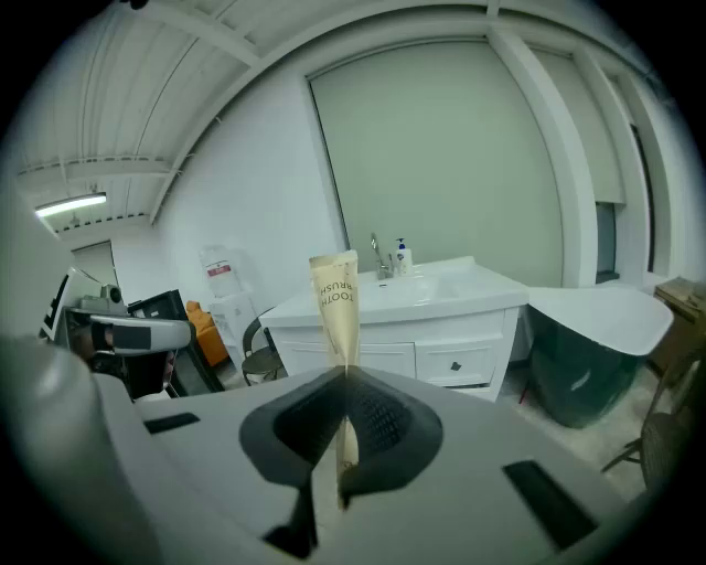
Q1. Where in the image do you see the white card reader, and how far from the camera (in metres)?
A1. Not in this picture.

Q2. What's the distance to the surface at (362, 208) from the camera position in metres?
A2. 1.06m.

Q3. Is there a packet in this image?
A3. Yes.

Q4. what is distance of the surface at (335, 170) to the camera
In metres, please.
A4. 1.04m.

